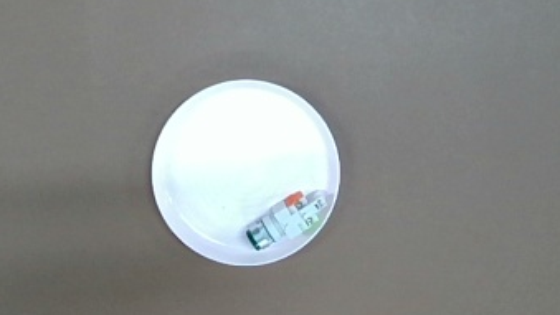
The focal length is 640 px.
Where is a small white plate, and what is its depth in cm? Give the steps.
Pixel: (243, 145)
Endpoints: (152, 173), (339, 173)
Apparent span = 339 - 152 = 187 px
Real span ≈ 18.4 cm
Depth = focal length × real span / apparent span = 640 × 18.4 / 187 = 63.0 cm
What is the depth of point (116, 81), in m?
0.635
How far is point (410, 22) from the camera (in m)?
0.626
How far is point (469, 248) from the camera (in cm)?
65.1
